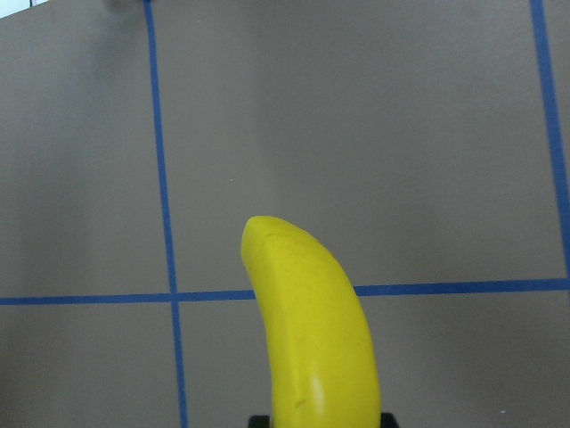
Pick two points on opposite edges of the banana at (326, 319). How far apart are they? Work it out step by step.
Physical size ≈ 3.4 cm
Opposite edges: (265, 331), (364, 313)
Size in pixels = sqrt((364 - 265)^2 + (331 - 313)^2) = 101 px
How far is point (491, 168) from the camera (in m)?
0.371
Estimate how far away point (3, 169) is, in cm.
55.0
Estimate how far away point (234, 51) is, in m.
0.452
